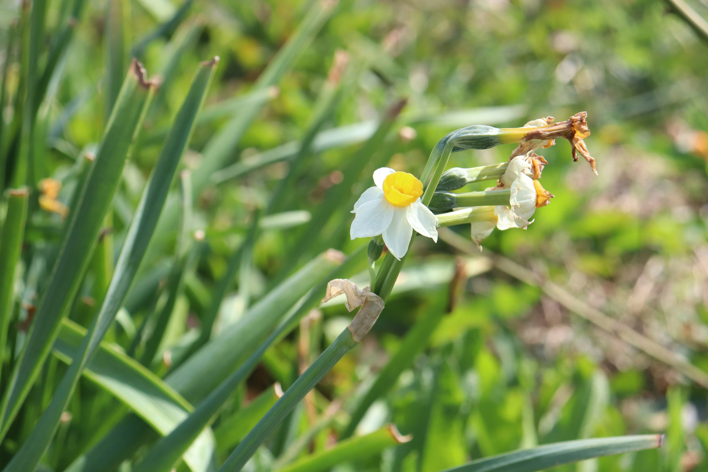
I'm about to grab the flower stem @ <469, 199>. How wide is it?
around 0.006 meters
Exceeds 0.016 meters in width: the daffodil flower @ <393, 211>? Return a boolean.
true
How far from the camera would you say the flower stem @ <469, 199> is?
around 0.247 meters
